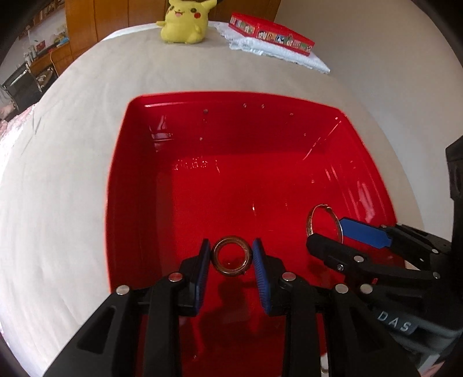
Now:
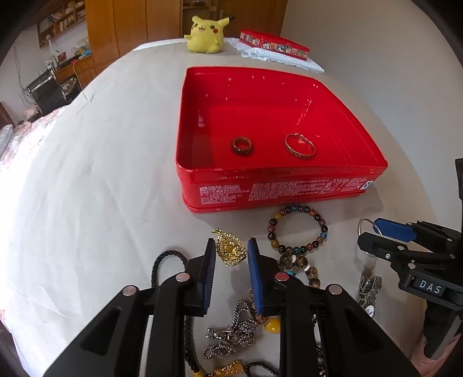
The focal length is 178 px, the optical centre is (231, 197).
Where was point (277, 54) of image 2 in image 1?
[276, 47]
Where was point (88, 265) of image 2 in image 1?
out of view
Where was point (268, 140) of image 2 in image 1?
[262, 234]
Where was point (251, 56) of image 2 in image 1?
[242, 48]
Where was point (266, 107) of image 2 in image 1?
[261, 154]
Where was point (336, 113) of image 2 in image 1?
[362, 175]
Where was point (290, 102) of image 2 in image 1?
[297, 138]
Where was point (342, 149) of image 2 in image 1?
hidden
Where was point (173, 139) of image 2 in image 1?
hidden
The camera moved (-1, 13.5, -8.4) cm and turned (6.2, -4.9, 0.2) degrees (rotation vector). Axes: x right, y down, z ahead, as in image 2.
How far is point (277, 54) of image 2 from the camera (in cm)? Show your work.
In image 1: (276, 47)
Lens distortion: too large to triangulate
Depth by eye ≈ 47.5 cm
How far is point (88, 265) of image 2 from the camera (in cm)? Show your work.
In image 1: out of view, so can't triangulate
Depth by eye ≈ 13.0 cm
